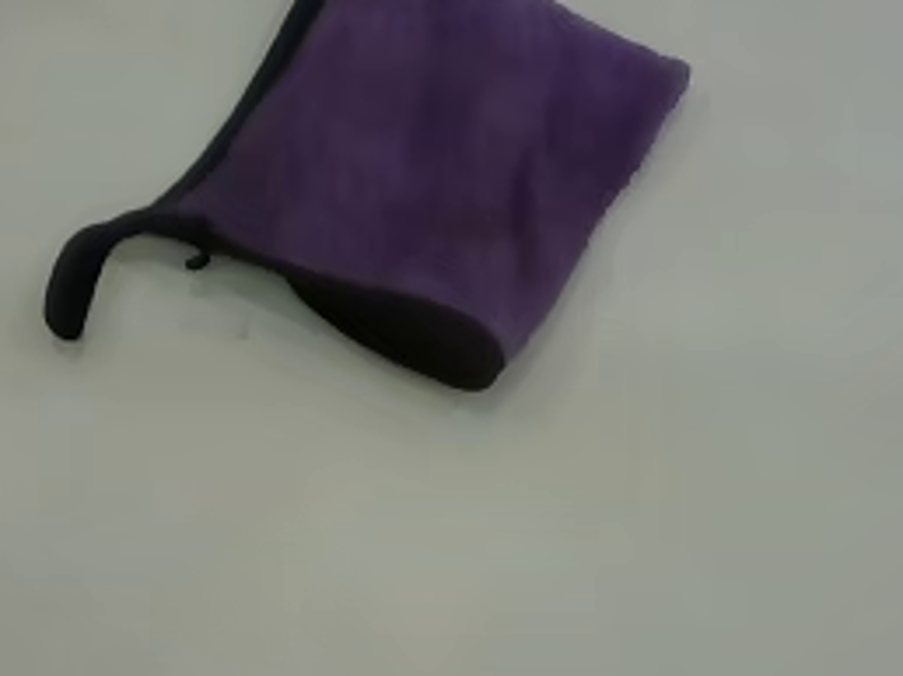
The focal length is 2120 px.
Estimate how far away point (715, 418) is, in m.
0.54
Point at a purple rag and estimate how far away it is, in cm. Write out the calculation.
Location: (425, 152)
Endpoints: (231, 113), (549, 311)
Size in the image = √((549 - 231)² + (311 - 113)²) = 375 px
Real size ≈ 10.5 cm
Distance from the camera = focal length · real size / size in the image = 2120 · 10.5 / 375 = 59.4 cm
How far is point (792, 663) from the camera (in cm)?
51.1
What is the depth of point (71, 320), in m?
0.55
